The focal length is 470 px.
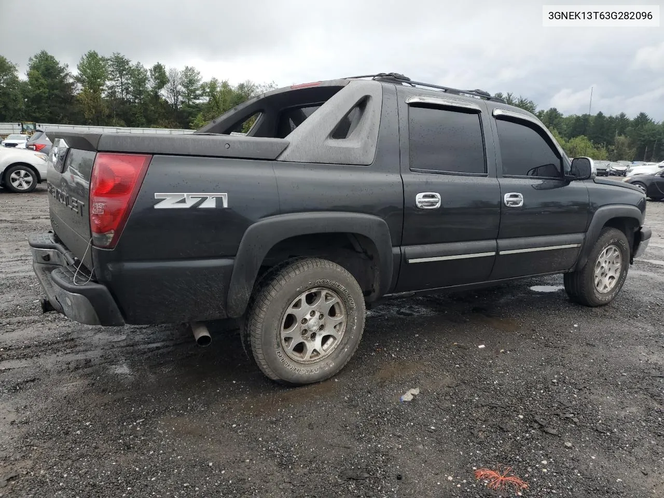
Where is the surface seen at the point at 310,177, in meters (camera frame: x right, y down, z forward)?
(-0.12, -0.43, 2.79)

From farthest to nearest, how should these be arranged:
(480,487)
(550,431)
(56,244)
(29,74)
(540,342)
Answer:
(29,74), (540,342), (56,244), (550,431), (480,487)

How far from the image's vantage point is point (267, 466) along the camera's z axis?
224 cm

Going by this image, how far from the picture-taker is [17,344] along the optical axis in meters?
3.43

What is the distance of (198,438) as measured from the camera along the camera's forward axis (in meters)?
2.42

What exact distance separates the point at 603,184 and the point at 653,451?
110 inches

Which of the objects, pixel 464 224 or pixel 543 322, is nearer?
pixel 464 224

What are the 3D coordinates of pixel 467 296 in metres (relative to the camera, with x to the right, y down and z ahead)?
(1.46, 0.52, 5.05)

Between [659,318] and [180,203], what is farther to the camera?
[659,318]

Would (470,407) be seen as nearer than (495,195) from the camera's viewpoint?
Yes

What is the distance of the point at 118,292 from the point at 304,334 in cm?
111

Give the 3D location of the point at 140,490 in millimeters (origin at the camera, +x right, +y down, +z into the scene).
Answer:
(-832, 1053, 2041)

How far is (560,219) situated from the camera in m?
4.10

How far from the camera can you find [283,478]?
216 centimetres

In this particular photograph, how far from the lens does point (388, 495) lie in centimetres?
208

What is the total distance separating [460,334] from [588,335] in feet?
3.69

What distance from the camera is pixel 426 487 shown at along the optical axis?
212 cm

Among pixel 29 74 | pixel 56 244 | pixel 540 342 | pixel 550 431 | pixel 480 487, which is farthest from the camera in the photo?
pixel 29 74

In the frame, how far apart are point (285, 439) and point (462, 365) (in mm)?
1499

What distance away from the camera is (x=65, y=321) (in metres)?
3.91

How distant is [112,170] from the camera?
2291mm

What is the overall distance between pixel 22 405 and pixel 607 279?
16.6 ft

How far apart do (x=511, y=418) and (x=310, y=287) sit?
1382 mm
